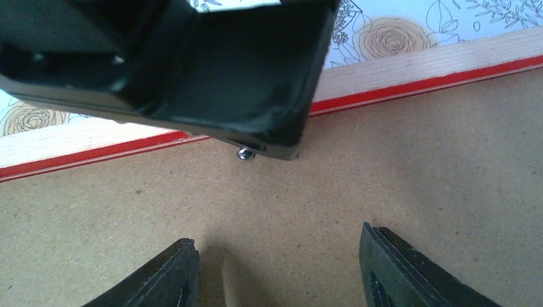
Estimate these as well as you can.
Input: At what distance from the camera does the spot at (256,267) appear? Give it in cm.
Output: 9.8
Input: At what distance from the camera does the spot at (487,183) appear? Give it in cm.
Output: 10.4
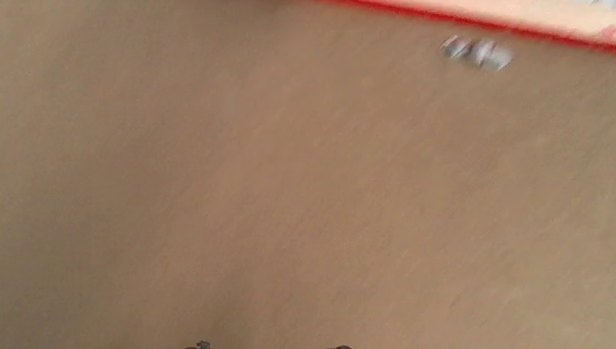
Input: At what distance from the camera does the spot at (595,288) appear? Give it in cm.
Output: 15.3
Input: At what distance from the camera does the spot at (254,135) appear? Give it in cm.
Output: 17.6
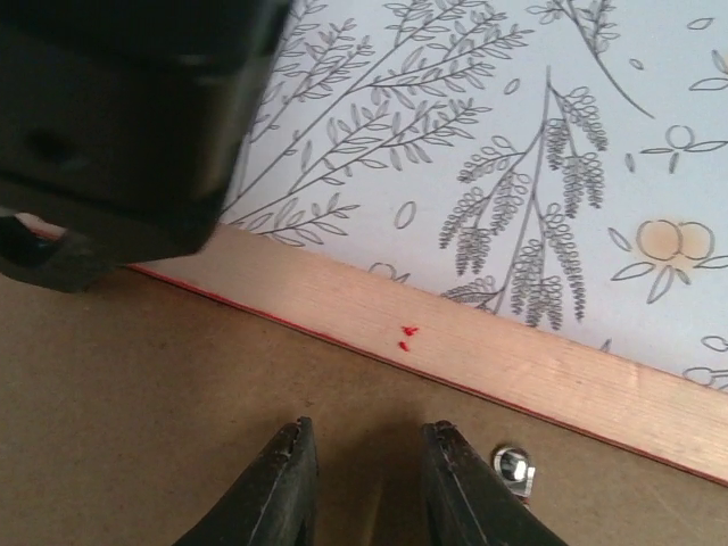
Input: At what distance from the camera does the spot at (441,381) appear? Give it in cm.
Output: 10.1
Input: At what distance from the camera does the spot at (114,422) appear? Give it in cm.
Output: 10.4
